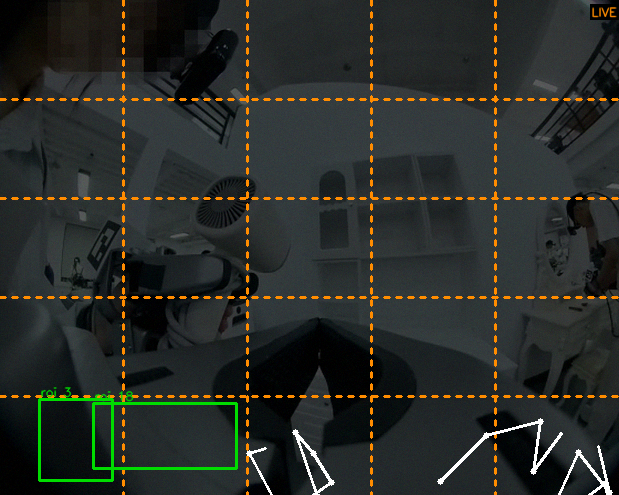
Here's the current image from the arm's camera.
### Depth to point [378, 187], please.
About 1.164 meters.

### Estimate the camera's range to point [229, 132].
About 2.134 meters.

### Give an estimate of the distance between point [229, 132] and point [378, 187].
About 2.414 meters.

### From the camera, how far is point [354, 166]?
About 1.057 meters.

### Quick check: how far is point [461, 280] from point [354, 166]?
About 1.100 meters.

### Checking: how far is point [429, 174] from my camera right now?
About 1.016 meters.

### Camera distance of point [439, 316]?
About 0.920 meters.

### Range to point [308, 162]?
About 1.409 meters.

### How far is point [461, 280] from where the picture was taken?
About 0.886 meters.

